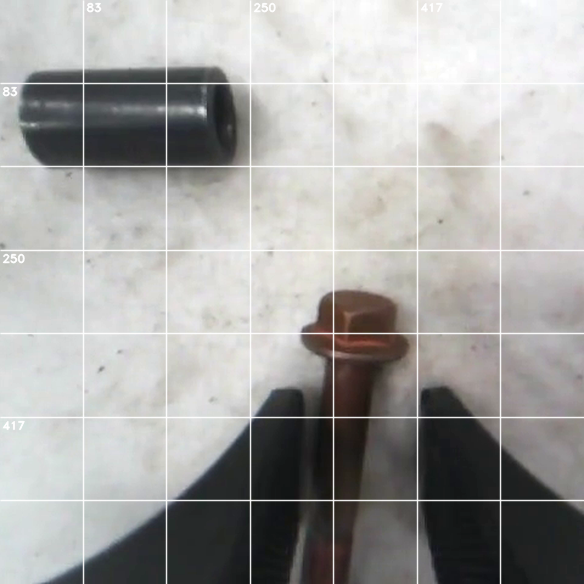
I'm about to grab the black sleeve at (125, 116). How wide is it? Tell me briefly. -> My estimate is 17mm.
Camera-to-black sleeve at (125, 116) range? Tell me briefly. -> Roughly 104mm from the viewpoint.
